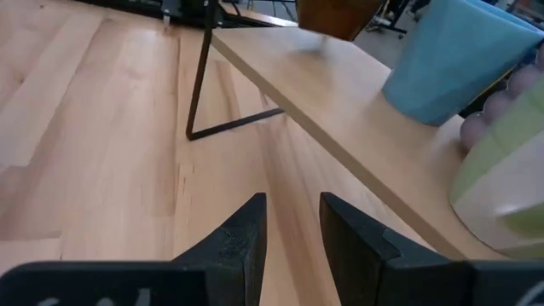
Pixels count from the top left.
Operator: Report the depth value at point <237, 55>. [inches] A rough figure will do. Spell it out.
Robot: ten inches
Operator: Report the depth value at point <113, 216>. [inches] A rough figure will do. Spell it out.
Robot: ten inches
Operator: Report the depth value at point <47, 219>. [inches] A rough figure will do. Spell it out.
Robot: nine inches
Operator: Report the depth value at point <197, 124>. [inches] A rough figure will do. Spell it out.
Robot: fifteen inches
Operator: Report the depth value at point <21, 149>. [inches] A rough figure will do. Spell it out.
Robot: eleven inches
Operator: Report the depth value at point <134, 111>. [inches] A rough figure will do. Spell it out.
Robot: fourteen inches
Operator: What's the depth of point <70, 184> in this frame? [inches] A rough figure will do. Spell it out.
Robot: eleven inches
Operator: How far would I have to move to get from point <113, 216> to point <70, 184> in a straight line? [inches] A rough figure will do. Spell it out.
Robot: two inches
